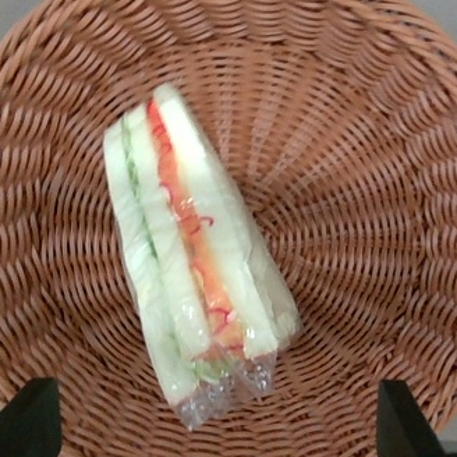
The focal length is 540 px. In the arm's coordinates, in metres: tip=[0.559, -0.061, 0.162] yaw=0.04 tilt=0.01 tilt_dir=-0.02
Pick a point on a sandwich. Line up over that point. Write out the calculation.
Sandwich: pixel (191, 254)
Where the gripper would land: (228, 340)
Gap right in the image ≈ -0.016 m
Gap up in the image ≈ 0.027 m
Image right, in the arm's axes = (cos(yaw), sin(yaw)) = (cos(0.04), sin(0.04)) = (0.999, 0.040)
Image up, in the arm's axes = (-sin(yaw), cos(yaw)) = (-0.040, 0.999)
Move = gap right * image right + gap up * image up = -0.016 * (0.999, 0.040) + 0.027 * (-0.040, 0.999) = (-0.017, 0.026) m
Target = tip + move = (0.559, -0.061) + (-0.017, 0.026) = (0.542, -0.035) m
Distance to move = sqrt((-0.017)^2 + 0.026^2) = 0.031 m
Lined up to begin with (within 0.02 m)? 0.031 >= 0.02, so no
